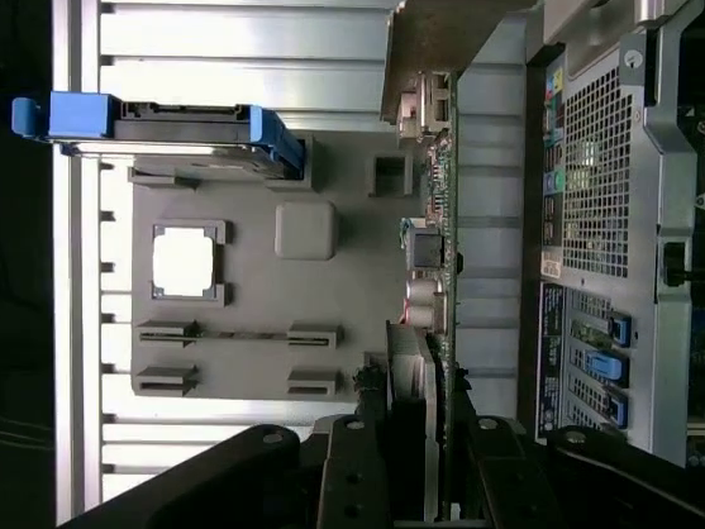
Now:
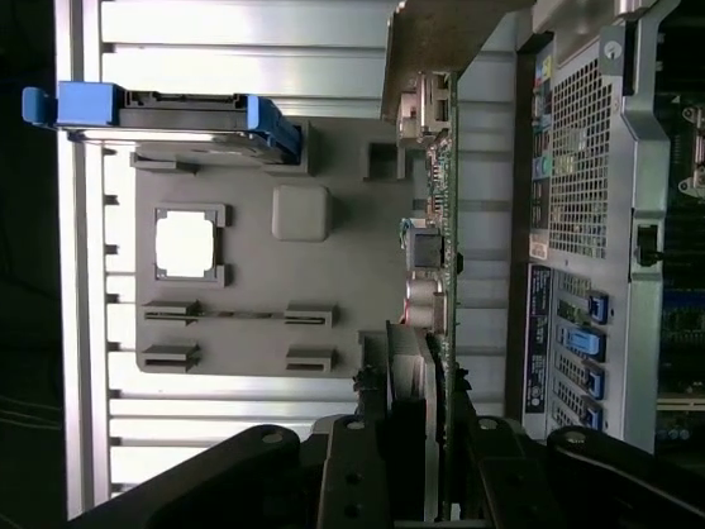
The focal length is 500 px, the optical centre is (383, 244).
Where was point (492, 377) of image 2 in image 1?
[503, 400]
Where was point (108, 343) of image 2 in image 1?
[102, 365]
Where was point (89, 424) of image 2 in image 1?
[80, 450]
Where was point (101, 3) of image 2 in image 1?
[101, 15]
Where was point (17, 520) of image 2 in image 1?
out of view
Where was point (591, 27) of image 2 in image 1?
[605, 38]
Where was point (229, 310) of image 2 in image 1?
[229, 331]
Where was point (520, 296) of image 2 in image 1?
[532, 317]
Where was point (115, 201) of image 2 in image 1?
[112, 218]
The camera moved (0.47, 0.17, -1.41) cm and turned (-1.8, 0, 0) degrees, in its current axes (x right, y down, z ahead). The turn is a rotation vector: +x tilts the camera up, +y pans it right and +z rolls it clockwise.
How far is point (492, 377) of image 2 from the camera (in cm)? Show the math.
Match in image 1: (503, 400)
Lens distortion: small
Without the rotation = (503, 400) rotated by (1.8, 0, 0) degrees = (502, 383)
Shift in x = 502 − 492 = 10 px
Pixels from centre = 502 − 383 = 119 px
Depth = (focal length × move right − pixels from centre × move ahead) ÷ shift = (500 × 0.47 − 119 × (-1.41)) ÷ 10 = (235 − (-167.79)) ÷ 10 = 402.79 ÷ 10 = 40.3 cm
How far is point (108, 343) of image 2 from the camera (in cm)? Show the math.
Match in image 1: (102, 365)
Lens distortion: small
Without the rotation = (102, 365) rotated by (1.8, 0, 0) degrees = (104, 348)
Shift in y = 348 − 343 = 5 px, too small to triangulate
Depth ≈ 40.7 cm
